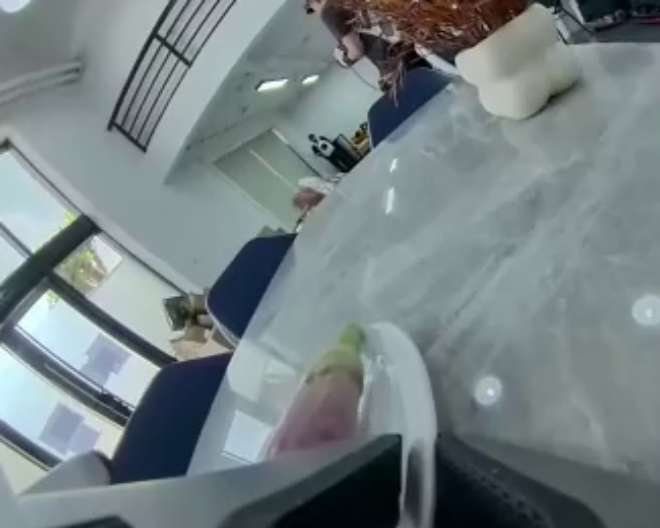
Question: How far does the camera sit from the spot at column 464, row 228 (cm)? A rough figure will do.
Answer: around 21 centimetres

Question: If you measured from the camera, would the spot at column 141, row 409 or the spot at column 642, row 348 be closer?
Answer: the spot at column 642, row 348

Question: distance the spot at column 644, row 366 and the spot at column 141, row 409
Use cm. A rough figure will do.
Answer: around 72 centimetres

Question: Guess how far the spot at column 338, row 98 is from the lens. Use cm. A rough figure will do.
Answer: around 714 centimetres

